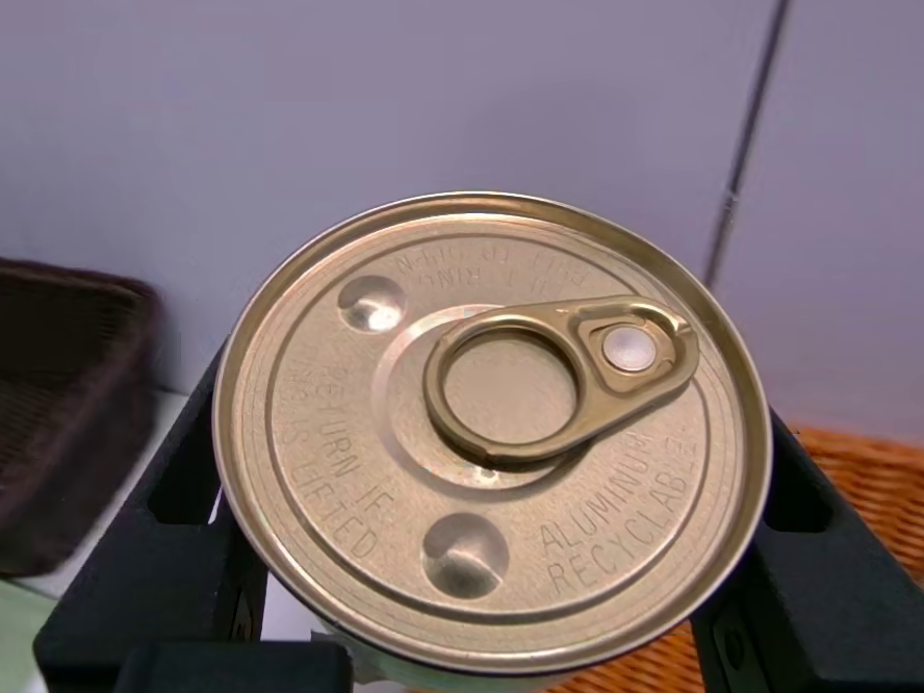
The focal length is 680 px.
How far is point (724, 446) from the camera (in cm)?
8.2
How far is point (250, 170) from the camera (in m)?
0.345
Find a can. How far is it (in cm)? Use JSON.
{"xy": [492, 429], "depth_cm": 7.9}
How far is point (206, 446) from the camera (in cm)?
9.4
